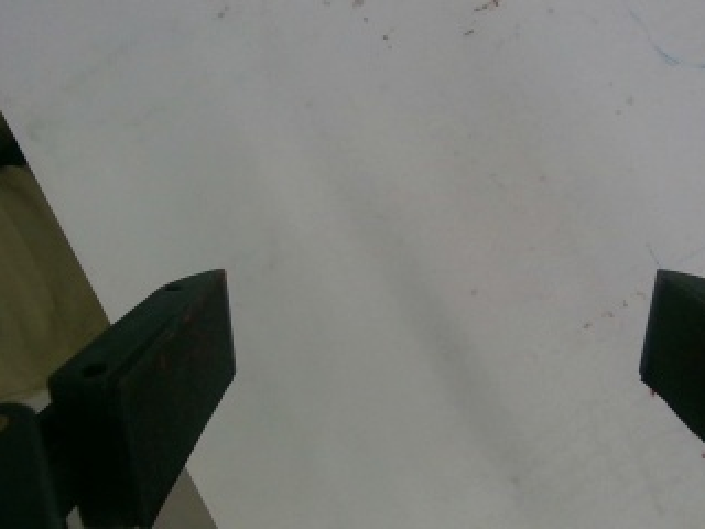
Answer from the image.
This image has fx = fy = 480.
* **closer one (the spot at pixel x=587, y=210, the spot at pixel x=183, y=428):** the spot at pixel x=183, y=428
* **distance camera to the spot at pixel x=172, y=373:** 7.5 cm
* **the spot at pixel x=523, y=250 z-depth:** 22.9 cm
